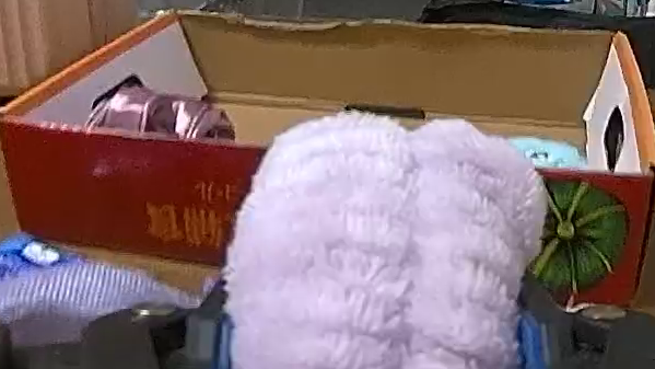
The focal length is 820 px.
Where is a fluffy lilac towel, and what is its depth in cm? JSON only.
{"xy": [379, 243], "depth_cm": 10.8}
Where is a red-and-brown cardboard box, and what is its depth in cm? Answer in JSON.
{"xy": [143, 194], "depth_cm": 38.1}
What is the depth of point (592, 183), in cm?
33.2
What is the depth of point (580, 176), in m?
0.332
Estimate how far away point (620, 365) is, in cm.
8.4
